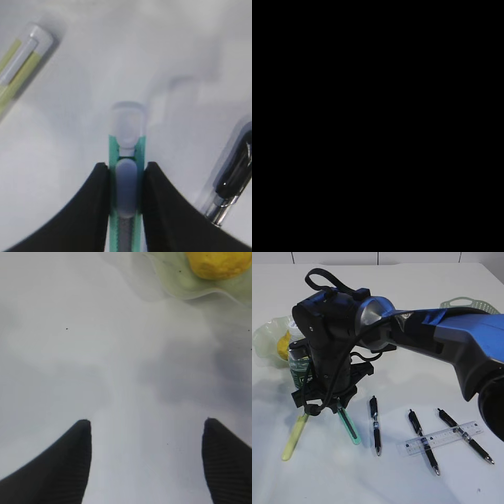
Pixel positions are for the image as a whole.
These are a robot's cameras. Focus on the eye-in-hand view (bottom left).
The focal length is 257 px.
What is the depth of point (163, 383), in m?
0.264
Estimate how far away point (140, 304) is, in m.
0.286
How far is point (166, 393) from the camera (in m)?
0.262
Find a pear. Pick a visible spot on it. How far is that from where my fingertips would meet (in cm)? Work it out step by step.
Where the fingertips would meet: at (146, 437), depth ≈ 12.0 cm
Pear: at (218, 262), depth ≈ 24.8 cm
Forward = object depth - fingertip depth = 24.8 - 12.0 = 12.8 cm
Right of the fingertips ≈ 7.0 cm
Down from the fingertips ≈ -13.4 cm
Distance = sqrt(forward^2 + right^2 + down^2) = sqrt(12.8^2 + 7.0^2 + (-13.4)^2) = 19.8 cm
